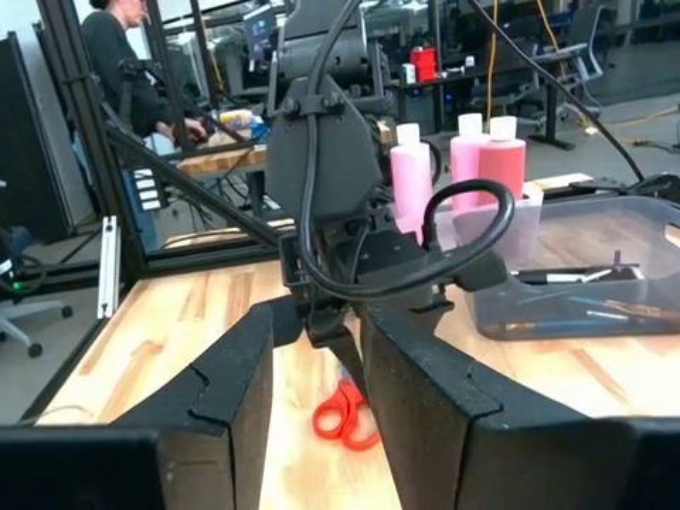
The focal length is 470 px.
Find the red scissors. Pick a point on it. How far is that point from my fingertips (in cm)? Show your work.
Where the fingertips would meet: at (326, 333), depth: about 10.9 cm
Red scissors: at (344, 403), depth: about 38.2 cm
Forward = object depth - fingertip depth = 38.2 - 10.9 = 27.3 cm
Right of the fingertips: about 4.2 cm
Down from the fingertips: about 10.4 cm
Total distance = sqrt(forward^2 + right^2 + down^2) = sqrt(27.3^2 + 4.2^2 + 10.4^2) = 29.5 cm
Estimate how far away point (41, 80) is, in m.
3.653
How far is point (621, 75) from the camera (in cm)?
453.5
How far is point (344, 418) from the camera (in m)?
0.364
